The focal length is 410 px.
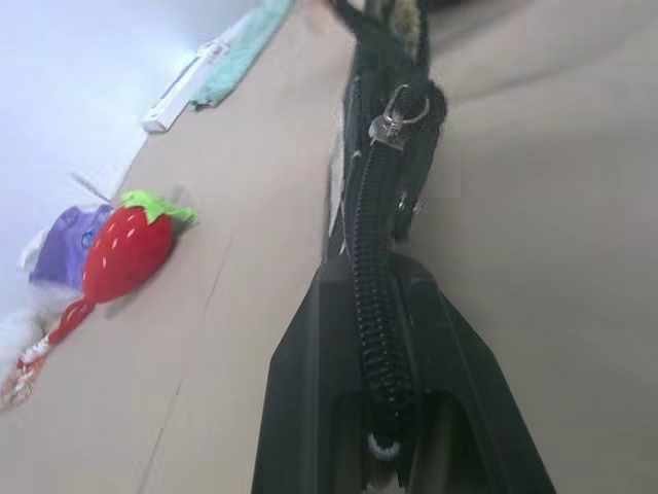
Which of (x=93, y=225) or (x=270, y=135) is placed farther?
(x=93, y=225)

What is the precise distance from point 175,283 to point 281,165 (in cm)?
13.1

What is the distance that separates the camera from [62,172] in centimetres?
57.6

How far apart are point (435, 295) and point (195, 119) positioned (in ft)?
1.86

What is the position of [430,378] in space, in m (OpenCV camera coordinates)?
(0.015, 0.019, 0.058)

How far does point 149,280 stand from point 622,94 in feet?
1.19

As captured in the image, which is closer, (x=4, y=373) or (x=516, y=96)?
(x=516, y=96)

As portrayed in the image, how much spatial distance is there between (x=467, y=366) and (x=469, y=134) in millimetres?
181

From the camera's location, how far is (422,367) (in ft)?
0.19

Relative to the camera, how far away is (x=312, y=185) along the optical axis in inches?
11.15

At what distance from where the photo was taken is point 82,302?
41.4 cm

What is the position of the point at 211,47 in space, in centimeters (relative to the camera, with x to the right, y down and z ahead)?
(-19.0, -32.7, 66.0)

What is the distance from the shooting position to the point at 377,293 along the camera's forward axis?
2.61 inches

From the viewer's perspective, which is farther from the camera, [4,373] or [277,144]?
[4,373]

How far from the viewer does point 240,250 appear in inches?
11.60

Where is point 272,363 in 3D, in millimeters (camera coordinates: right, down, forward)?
(-8, 19, 63)

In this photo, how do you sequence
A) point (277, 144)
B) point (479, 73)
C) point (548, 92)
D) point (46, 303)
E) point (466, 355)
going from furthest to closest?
point (46, 303) > point (277, 144) > point (479, 73) > point (548, 92) > point (466, 355)

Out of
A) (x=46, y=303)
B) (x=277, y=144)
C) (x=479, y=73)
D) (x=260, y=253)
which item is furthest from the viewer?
(x=46, y=303)

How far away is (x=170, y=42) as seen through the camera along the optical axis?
76.6 cm

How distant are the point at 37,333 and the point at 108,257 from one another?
21.0cm

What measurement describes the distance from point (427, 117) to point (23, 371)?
523 mm

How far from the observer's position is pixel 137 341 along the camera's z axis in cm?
32.0

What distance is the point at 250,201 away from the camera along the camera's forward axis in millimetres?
328
